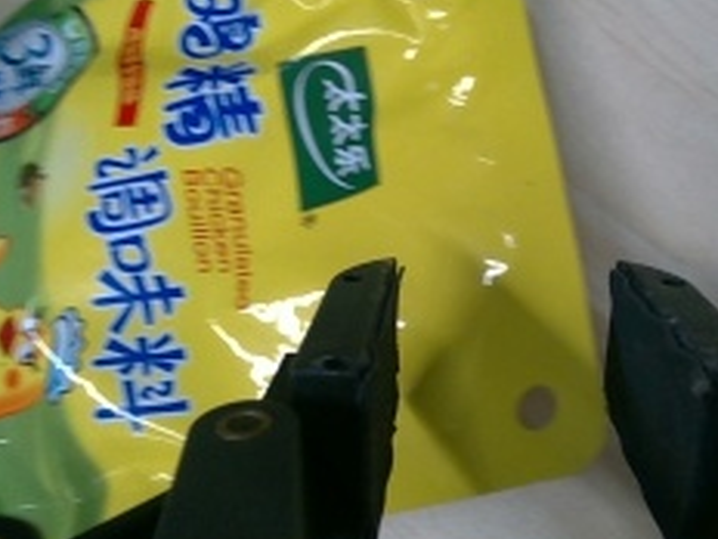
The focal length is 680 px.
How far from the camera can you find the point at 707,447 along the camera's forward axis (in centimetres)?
6.5

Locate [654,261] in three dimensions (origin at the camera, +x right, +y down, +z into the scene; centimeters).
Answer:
(5.5, -0.1, 11.9)

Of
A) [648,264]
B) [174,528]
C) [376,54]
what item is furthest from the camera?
[376,54]

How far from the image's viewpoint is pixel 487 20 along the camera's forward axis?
0.135m

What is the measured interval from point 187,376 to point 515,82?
0.088 m

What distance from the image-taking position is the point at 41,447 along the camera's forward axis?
15.0 cm

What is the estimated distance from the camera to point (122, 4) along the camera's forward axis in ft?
0.565

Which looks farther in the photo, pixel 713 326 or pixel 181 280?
pixel 181 280

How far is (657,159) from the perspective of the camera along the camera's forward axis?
0.122 meters

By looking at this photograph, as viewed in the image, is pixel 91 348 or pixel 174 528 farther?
pixel 91 348

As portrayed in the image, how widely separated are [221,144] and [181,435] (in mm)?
60

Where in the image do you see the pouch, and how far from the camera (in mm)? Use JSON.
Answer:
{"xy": [168, 202], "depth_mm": 148}

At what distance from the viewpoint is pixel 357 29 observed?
144 millimetres

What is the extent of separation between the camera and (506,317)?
0.126m

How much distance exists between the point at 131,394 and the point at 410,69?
0.287 ft

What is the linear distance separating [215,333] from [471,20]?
0.271ft

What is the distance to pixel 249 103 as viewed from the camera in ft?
0.480

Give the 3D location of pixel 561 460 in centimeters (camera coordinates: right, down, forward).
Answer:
(3.7, 3.5, 11.9)
